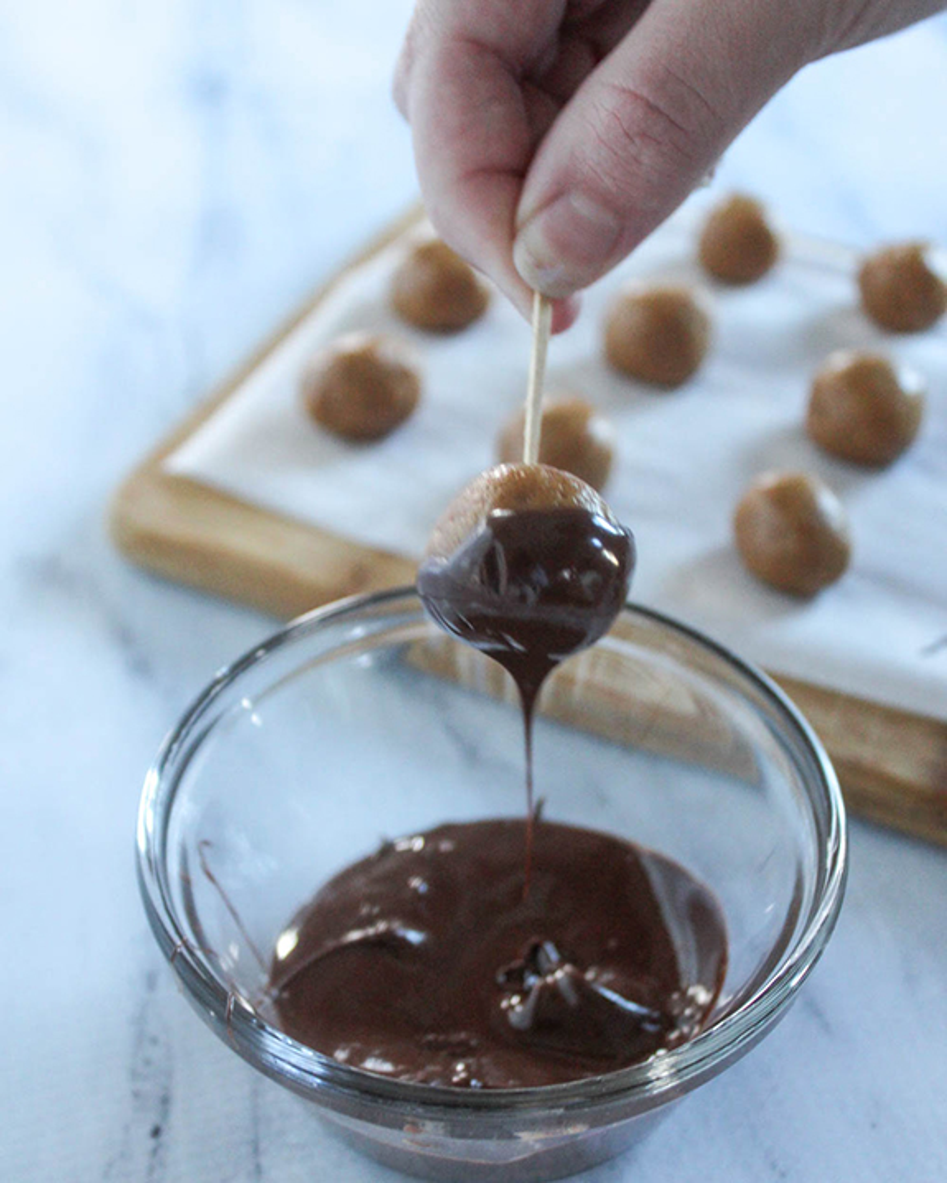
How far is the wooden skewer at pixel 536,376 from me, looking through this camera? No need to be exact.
13 in or so.

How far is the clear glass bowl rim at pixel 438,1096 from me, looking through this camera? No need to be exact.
11 in or so.

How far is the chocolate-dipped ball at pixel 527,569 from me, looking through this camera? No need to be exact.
12 in or so.

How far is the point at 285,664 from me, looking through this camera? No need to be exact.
14 in or so.

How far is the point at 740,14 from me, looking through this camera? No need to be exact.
13 in or so.

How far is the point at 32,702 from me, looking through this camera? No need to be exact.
17 in or so.

